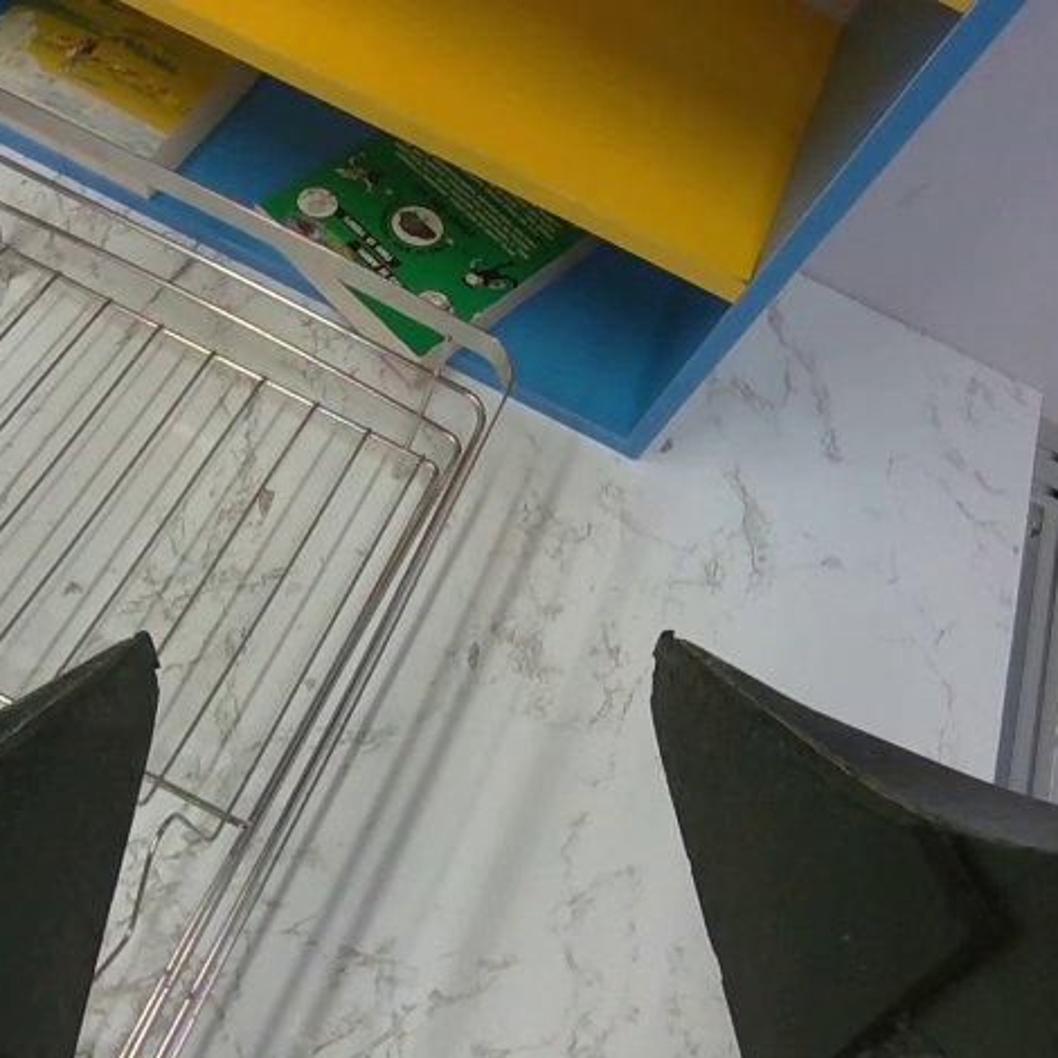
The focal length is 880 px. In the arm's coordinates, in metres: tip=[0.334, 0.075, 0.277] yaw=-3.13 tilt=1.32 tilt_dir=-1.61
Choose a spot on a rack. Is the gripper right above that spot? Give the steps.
Rack: pixel (14, 433)
Spot straight below the gripper: (296, 849)
Offset right in the picture ~ -0.148 m
Offset up in the picture ~ 0.193 m
Picture right, in the arm's axes = (cos(yaw), sin(yaw)) = (cos(-3.13), sin(-3.13)) = (-1.000, -0.012)
Picture up, in the arm's axes = (-sin(yaw), cos(yaw)) = (0.012, -1.000)
Move = offset right * picture right + offset up * picture up = -0.148 * (-1.000, -0.012) + 0.193 * (0.012, -1.000) = (0.150, -0.191) m
New position = tip + move = (0.334, 0.075) + (0.150, -0.191) = (0.484, -0.116) m
Distance to move = sqrt(0.150**2 + (-0.191)**2) = 0.243 m
Lined up (within 0.02 m)? 0.243 >= 0.02, so no
